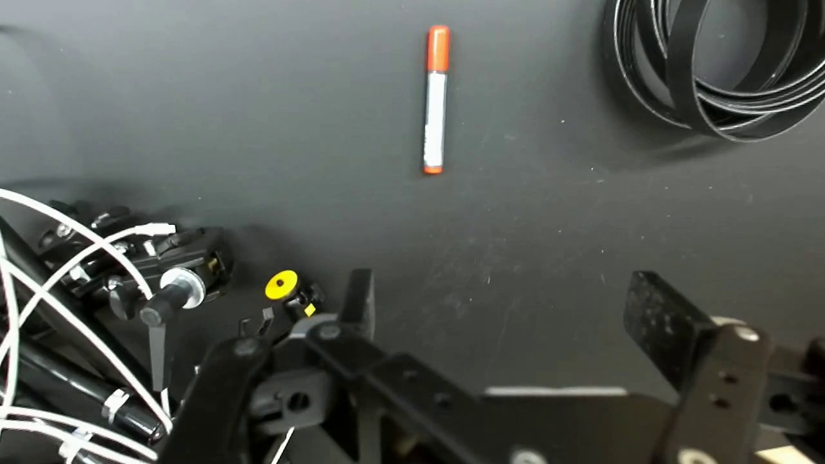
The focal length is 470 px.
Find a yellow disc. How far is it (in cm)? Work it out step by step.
Location: (281, 285)
Endpoints: (269, 299), (296, 273)
Span in pixels = sqrt((296 - 269)^2 + (299 - 273)^2) = 37 px
Actual span: about 3.5 cm
Distance from the camera = focal length * actual span / span in pixels = 470 * 3.5 / 37 = 44.5 cm
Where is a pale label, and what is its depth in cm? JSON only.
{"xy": [435, 119], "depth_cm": 43.4}
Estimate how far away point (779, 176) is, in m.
0.50
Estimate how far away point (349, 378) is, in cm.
9.8
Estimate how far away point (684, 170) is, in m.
0.49
